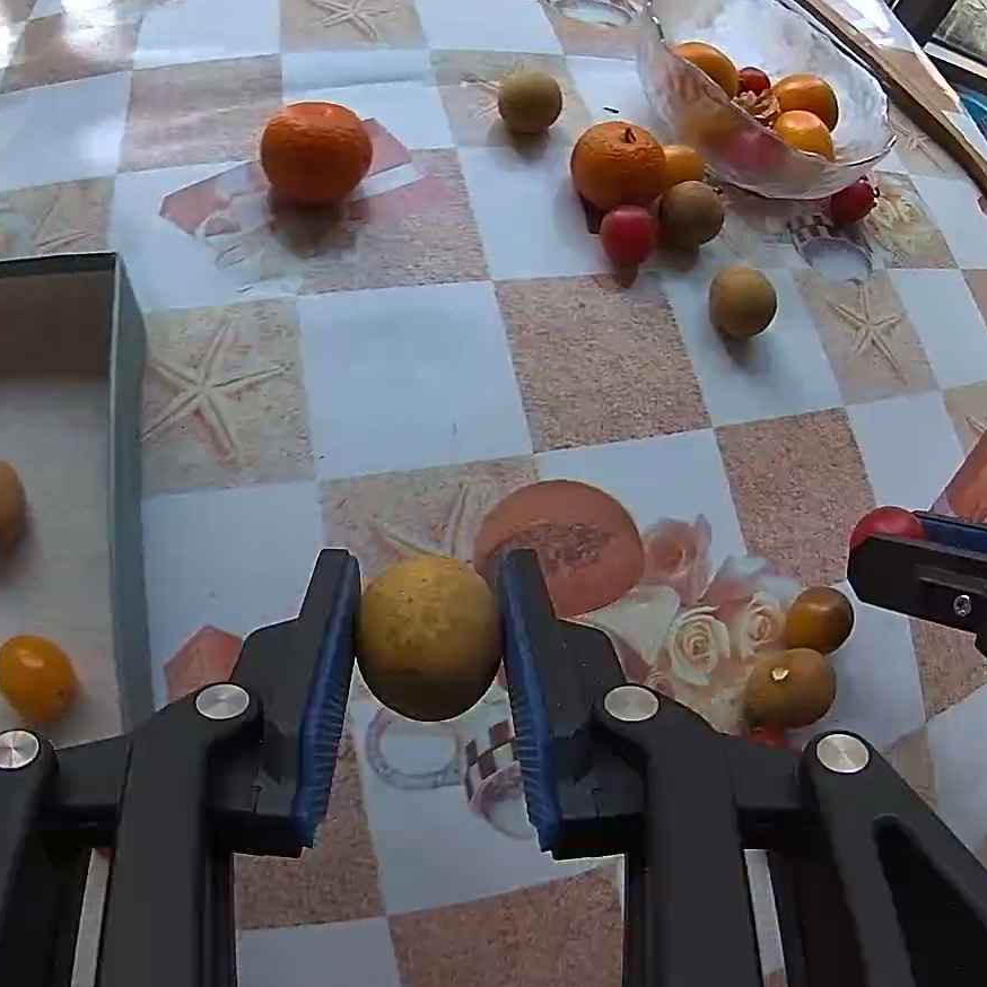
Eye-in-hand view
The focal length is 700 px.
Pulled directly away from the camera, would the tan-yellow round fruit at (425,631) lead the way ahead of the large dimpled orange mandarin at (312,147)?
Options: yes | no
no
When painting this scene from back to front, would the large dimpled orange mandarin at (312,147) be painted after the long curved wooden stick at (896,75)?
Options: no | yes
yes
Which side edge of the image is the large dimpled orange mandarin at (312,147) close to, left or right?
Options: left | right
left
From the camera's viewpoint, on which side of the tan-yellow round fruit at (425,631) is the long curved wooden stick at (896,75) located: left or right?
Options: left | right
right
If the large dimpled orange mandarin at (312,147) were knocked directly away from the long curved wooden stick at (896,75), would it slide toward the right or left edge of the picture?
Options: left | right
left
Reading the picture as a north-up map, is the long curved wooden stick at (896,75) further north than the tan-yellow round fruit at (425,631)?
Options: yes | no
yes
